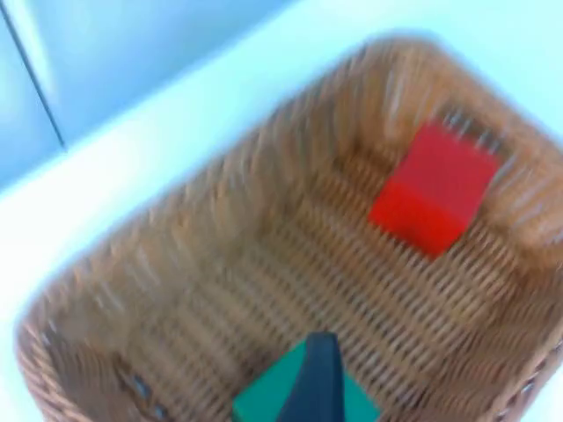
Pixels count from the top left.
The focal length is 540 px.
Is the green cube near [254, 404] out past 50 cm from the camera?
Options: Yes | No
No
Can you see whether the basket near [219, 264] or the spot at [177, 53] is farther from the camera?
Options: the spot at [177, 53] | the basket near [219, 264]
the spot at [177, 53]
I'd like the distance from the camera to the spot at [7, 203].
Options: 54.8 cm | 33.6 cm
33.6 cm
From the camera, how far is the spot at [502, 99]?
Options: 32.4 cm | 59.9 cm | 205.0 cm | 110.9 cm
32.4 cm
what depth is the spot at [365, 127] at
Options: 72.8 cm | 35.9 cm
35.9 cm
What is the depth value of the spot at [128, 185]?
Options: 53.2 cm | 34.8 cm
34.8 cm
